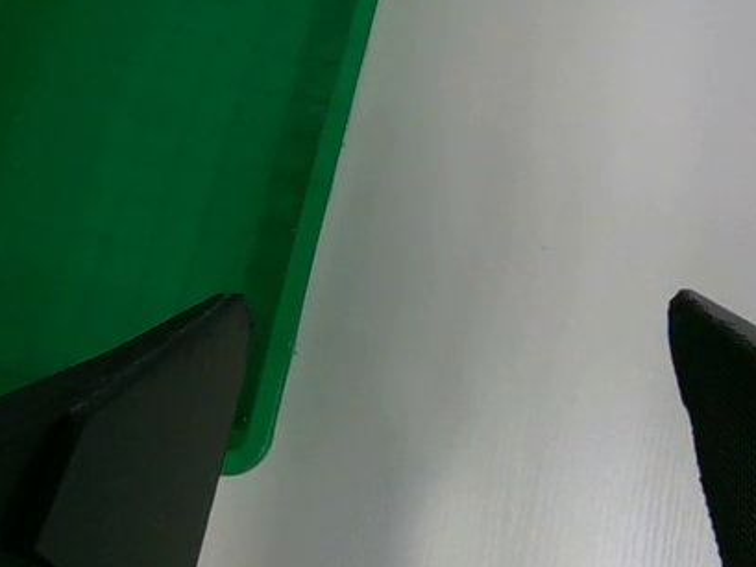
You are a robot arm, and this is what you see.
[request] Measure the gap from the fingertips to the green tray at (102, 82). Tell me briefly.
[reply] Approximately 36.3 centimeters.
